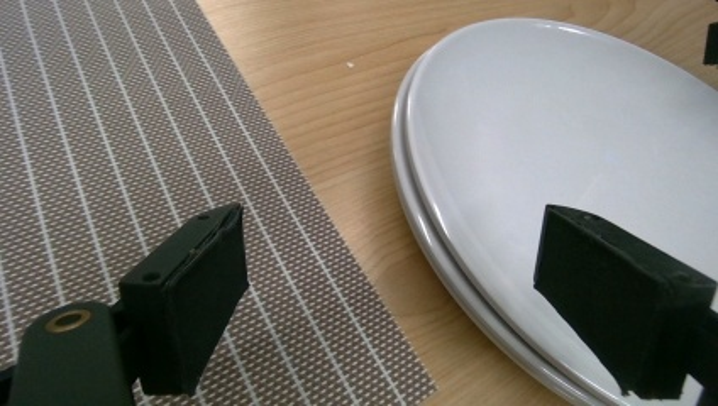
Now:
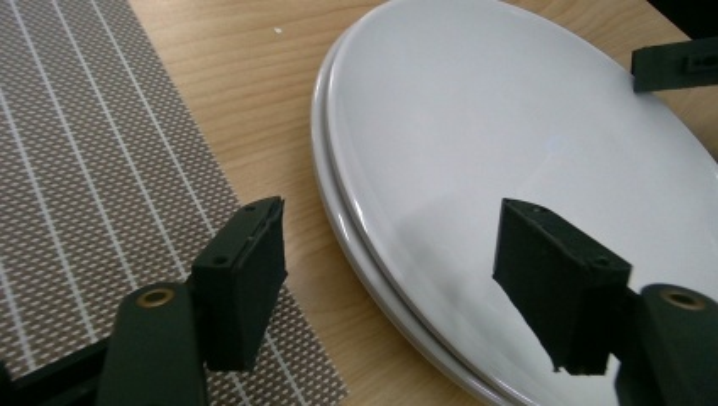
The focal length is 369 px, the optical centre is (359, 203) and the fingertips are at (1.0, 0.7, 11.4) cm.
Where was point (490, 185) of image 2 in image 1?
[550, 196]
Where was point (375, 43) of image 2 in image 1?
[443, 71]
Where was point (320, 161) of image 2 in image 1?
[405, 181]
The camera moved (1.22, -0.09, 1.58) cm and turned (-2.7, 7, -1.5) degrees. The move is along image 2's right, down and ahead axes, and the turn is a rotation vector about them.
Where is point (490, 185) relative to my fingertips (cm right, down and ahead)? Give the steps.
Match in image 1: (550, 196)
Lens distortion: small
Without the rotation = (550, 196) rotated by (2.7, -7, 1.5) degrees = (497, 184)
Disparity in x = 497 - 490 = 7 px, too small to triangulate
Depth by eye ≈ 15.4 cm
Right of the camera = (x - centre x) · depth / focal length = (490 - 359) · 15.4 / 369 = 5.5 cm
Down from the camera = (y - centre y) · depth / focal length = (185 - 203) · 15.4 / 369 = -0.8 cm
Offset = (right, down, depth) - fingertips = (5.5, -0.8, 15.4) - (1.0, 0.7, 11.4) = (4.5, -1.5, 4.0) cm
Is that point where the fingertips would close? no
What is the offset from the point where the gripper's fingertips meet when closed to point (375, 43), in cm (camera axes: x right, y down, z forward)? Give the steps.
Match in image 1: (443, 71)
Lens distortion: small
Without the rotation = (443, 71) rotated by (2.7, -7, 1.5) degrees = (401, 56)
Disparity in x = 401 - 375 = 26 px
Pixels from centre = 401 - 359 = 42 px
Depth = (focal length · move right - pixels from centre · move ahead) / disparity = (369 · 1.22 - 42 · 1.58) / 26 = (450.18 - 66.36) / 26 = 383.82 / 26 = 14.8 cm
Right of the camera = (x - centre x) · depth / focal length = (375 - 359) · 14.8 / 369 = 0.6 cm
Down from the camera = (y - centre y) · depth / focal length = (43 - 203) · 14.8 / 369 = -6.4 cm
Offset = (right, down, depth) - fingertips = (0.6, -6.4, 14.8) - (1.0, 0.7, 11.4) = (-0.4, -7.1, 3.4) cm
Is that point where the fingertips would close? no
